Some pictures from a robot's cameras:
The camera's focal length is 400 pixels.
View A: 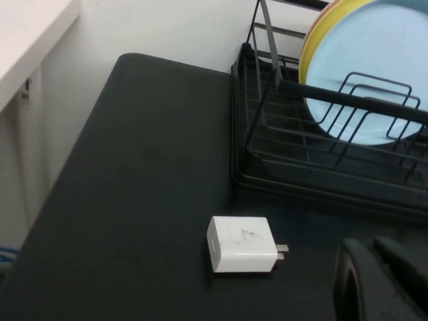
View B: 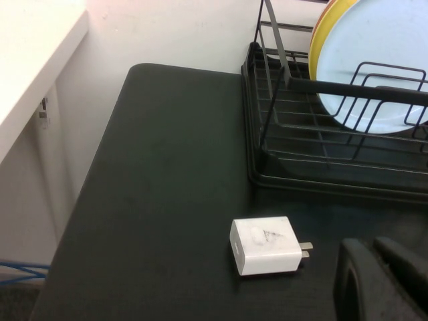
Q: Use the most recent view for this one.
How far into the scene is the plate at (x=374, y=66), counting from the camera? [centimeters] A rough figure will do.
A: 51
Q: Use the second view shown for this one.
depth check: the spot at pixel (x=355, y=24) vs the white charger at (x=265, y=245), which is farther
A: spot at pixel (x=355, y=24)
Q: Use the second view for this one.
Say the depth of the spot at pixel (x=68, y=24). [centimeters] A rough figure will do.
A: 63
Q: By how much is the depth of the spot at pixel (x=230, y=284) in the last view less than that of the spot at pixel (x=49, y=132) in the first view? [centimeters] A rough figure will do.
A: 42
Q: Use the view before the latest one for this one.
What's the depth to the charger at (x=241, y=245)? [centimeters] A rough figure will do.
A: 36
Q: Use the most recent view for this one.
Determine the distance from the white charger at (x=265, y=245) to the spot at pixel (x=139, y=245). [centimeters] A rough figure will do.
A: 12
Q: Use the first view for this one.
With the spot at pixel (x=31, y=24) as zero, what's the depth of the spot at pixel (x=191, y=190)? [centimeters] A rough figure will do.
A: -12
